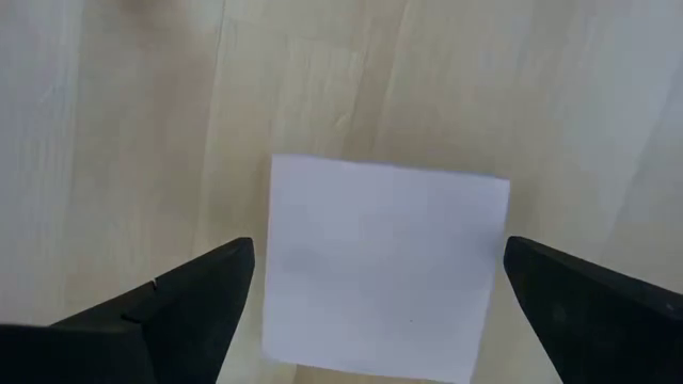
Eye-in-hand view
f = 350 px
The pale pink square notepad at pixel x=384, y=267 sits eleven centimetres from the camera.
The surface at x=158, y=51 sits eleven centimetres from the camera.
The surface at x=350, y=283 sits eleven centimetres from the camera.
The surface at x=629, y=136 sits eleven centimetres from the camera.
